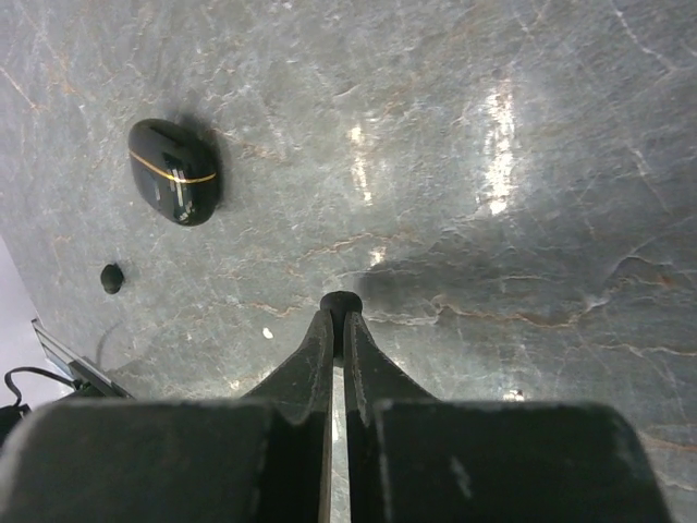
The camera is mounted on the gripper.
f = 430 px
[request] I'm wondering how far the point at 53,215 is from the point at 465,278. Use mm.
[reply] around 423 millimeters
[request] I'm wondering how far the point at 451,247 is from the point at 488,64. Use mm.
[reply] around 52 millimeters
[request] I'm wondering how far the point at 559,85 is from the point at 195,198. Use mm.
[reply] around 150 millimeters
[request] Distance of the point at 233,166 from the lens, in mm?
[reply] around 189 millimeters
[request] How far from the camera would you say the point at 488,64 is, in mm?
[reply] around 105 millimeters
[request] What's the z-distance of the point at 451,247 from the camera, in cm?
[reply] around 13.2 centimeters
